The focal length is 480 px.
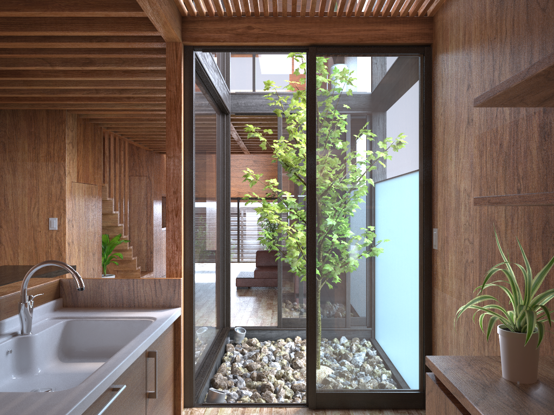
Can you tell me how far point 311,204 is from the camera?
3.00 m

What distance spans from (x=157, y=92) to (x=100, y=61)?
86 centimetres

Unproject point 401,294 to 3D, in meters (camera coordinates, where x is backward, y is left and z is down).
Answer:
(-3.01, -0.73, 0.53)

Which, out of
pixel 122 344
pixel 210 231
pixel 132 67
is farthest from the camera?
pixel 210 231

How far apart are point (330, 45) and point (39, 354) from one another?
234 cm

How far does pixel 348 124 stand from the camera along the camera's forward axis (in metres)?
3.01

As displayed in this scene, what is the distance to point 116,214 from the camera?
21.7 feet

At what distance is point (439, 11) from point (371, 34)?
410 mm

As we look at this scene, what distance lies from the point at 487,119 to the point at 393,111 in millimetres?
893

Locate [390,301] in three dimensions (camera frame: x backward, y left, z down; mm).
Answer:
(-3013, -666, 576)

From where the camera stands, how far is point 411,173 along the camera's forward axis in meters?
3.01

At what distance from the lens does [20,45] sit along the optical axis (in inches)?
119

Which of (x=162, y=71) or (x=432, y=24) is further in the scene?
(x=162, y=71)

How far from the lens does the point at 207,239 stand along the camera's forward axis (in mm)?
4031

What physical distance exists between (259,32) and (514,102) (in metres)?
1.87

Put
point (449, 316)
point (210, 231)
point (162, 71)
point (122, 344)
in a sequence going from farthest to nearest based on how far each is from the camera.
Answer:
point (210, 231), point (162, 71), point (449, 316), point (122, 344)

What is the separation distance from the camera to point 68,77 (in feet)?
12.4

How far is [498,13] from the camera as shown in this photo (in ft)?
6.77

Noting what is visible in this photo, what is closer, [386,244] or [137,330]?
[137,330]

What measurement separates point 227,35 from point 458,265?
6.32 ft

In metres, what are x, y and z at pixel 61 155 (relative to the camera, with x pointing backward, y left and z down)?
(-5.05, 2.35, -0.57)

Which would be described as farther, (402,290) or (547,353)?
(402,290)

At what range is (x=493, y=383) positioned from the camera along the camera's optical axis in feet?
4.37
